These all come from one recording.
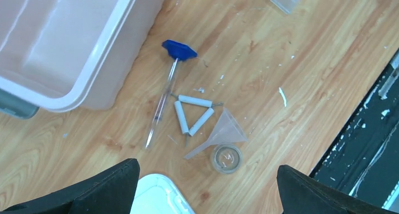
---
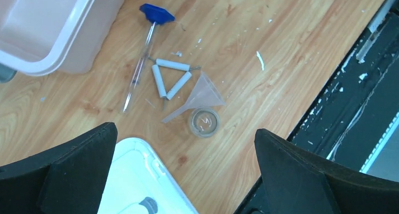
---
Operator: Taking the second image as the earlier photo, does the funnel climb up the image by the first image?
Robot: no
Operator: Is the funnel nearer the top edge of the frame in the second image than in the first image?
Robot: yes
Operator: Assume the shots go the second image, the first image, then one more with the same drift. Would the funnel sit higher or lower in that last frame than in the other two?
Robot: lower
